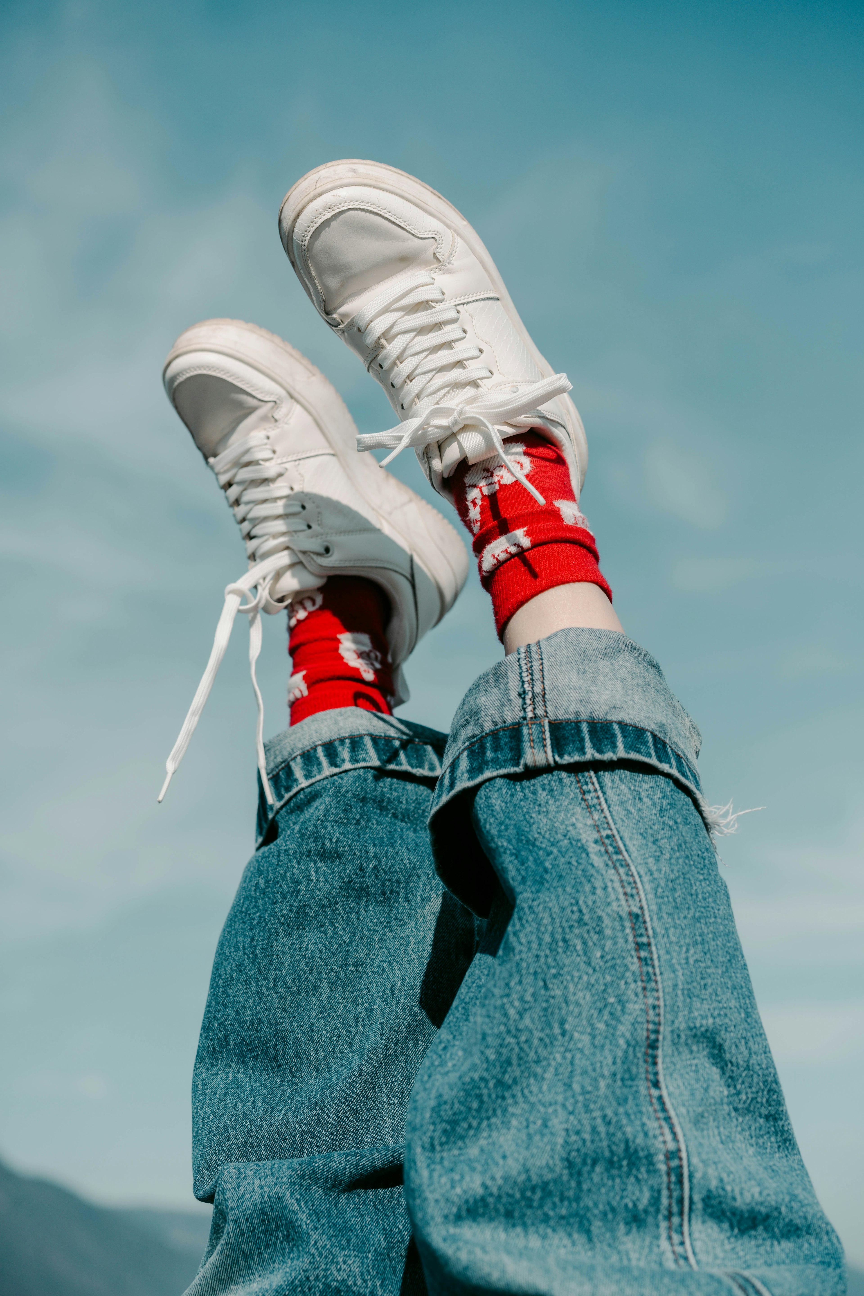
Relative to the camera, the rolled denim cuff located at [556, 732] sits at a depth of 666 millimetres.
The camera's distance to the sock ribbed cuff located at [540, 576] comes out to 809 millimetres.
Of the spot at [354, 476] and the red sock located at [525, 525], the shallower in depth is the red sock located at [525, 525].
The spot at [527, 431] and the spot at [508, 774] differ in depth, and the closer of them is the spot at [508, 774].
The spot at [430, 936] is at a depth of 808 millimetres.
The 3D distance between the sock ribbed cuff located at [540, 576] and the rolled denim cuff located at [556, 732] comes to 175 millimetres.
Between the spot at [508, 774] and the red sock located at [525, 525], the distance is 252 millimetres.
